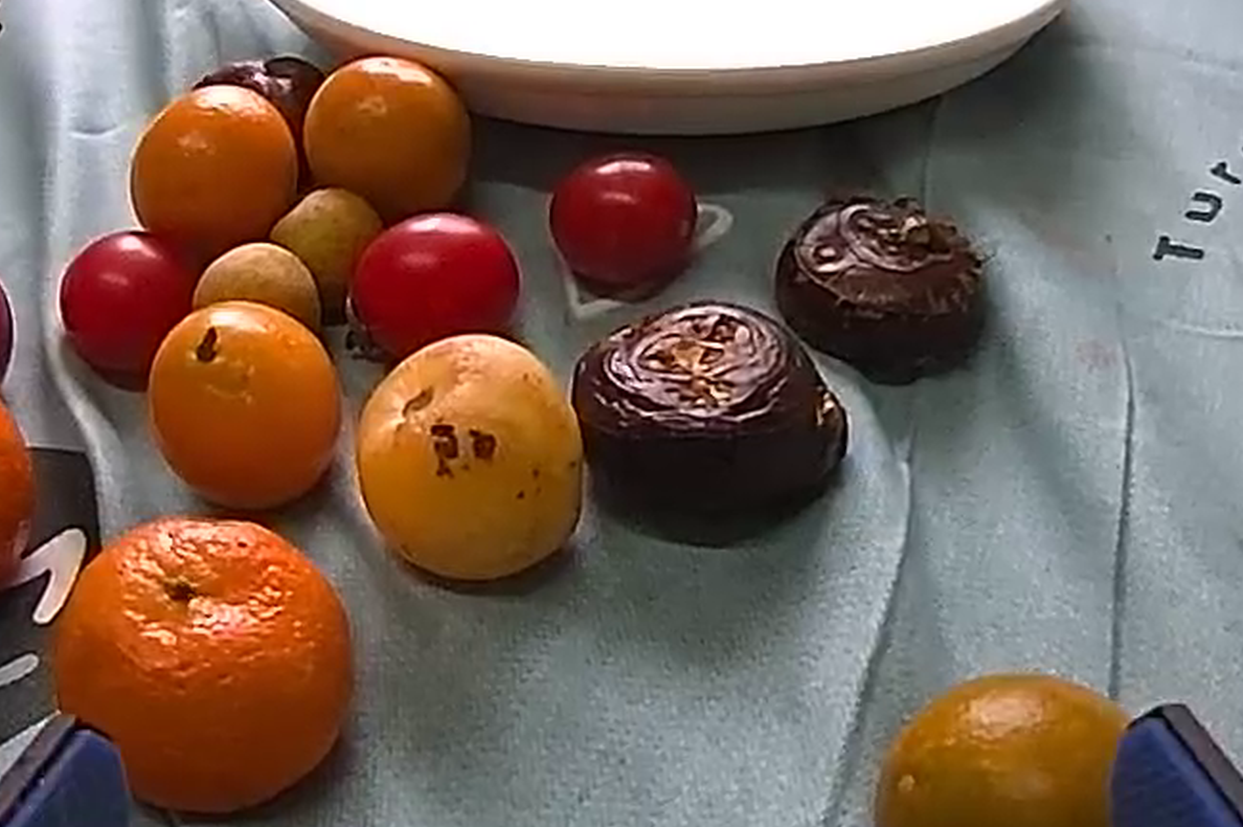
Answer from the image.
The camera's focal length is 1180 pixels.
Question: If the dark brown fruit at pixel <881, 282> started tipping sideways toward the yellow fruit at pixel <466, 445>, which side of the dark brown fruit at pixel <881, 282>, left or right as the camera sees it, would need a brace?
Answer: left

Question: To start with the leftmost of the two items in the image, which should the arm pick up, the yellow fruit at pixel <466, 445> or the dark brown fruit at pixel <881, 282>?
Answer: the yellow fruit

